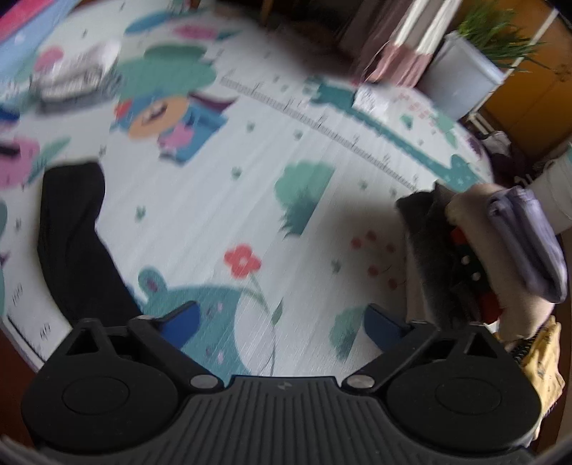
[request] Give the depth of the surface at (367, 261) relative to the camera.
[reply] The surface at (367, 261) has a depth from the camera of 20.0 inches.
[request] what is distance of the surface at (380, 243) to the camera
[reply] The camera is separated from the surface at (380, 243) by 21.1 inches.
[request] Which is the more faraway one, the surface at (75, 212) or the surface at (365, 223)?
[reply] Ranking the surface at (75, 212) and the surface at (365, 223) by depth, the farther comes out as the surface at (365, 223).
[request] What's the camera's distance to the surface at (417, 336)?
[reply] The surface at (417, 336) lies at roughly 3.0 inches from the camera.
